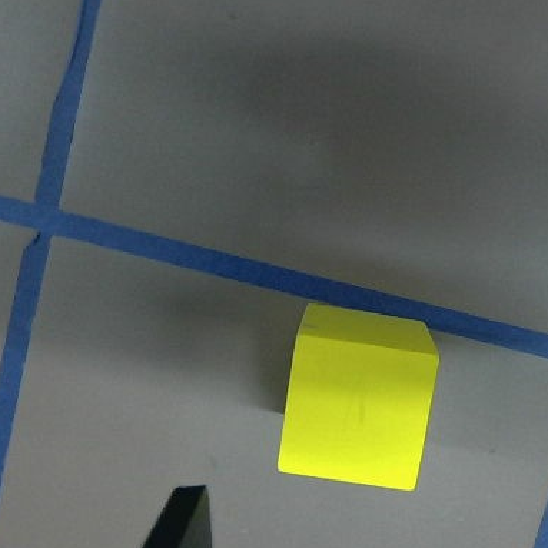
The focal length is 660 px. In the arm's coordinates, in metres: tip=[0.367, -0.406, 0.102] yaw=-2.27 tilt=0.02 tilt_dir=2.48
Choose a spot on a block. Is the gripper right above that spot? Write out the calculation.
Block: pixel (359, 397)
Where the gripper would land: (394, 420)
Gap right in the image ≈ -0.011 m
Gap up in the image ≈ 0.008 m
Image right, in the arm's axes = (cos(yaw), sin(yaw)) = (cos(-2.27), sin(-2.27)) = (-0.644, -0.765)
Image up, in the arm's axes = (-sin(yaw), cos(yaw)) = (0.765, -0.644)
Move = gap right · image right + gap up · image up = -0.011 · (-0.644, -0.765) + 0.008 · (0.765, -0.644) = (0.013, 0.003) m
New position = tip + move = (0.367, -0.406) + (0.013, 0.003) = (0.380, -0.403) m
Length of the move = √(0.013² + 0.003²) = 0.013 m
Lined up (within 0.02 m)? 0.013 < 0.02, so yes
